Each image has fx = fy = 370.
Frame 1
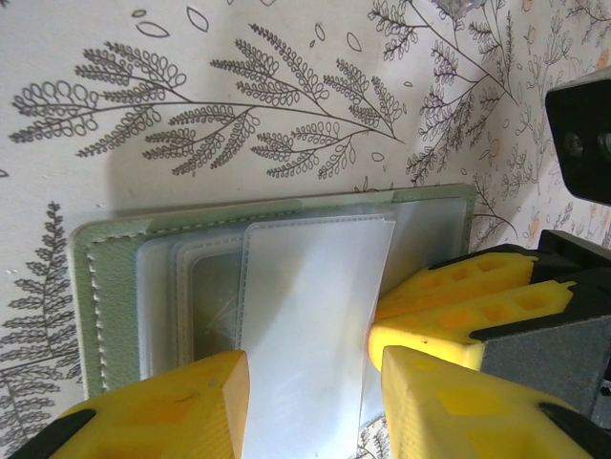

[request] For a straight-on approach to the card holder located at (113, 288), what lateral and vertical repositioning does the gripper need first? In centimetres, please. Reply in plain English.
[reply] 4.5cm left and 2.4cm up to line up with the card holder located at (113, 288).
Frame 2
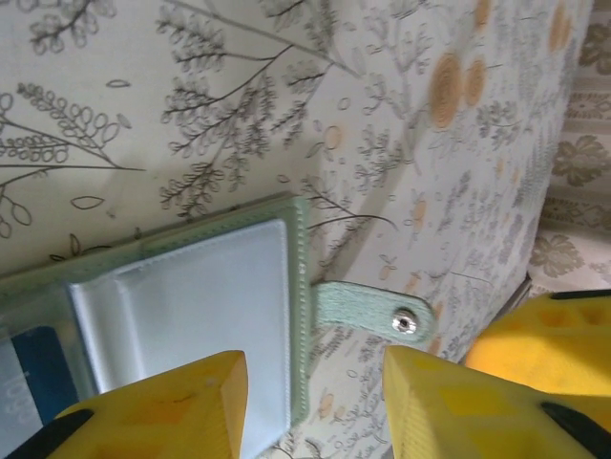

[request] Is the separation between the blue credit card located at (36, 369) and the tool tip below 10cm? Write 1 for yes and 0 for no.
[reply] 1
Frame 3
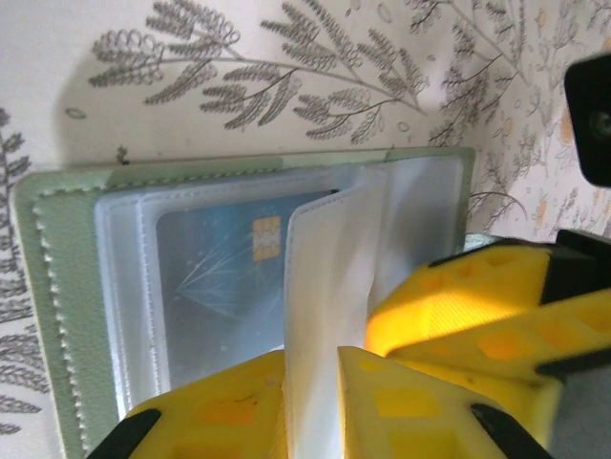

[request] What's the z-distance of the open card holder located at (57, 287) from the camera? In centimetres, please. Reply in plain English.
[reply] The camera is 7.5cm from the open card holder located at (57, 287).
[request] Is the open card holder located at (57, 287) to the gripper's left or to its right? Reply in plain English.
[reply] Pretty sure it's left.
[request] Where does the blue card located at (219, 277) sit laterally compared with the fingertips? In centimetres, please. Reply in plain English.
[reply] For the blue card located at (219, 277): 2.5cm left.
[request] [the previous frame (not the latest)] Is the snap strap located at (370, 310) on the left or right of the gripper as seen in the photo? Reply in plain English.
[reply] Looks like right.
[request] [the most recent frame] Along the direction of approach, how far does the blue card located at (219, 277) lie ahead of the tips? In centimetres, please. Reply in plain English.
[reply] About 1.2cm along the axis.
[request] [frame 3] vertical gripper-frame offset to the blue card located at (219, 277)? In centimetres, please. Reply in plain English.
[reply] Approximately 1.9cm up.
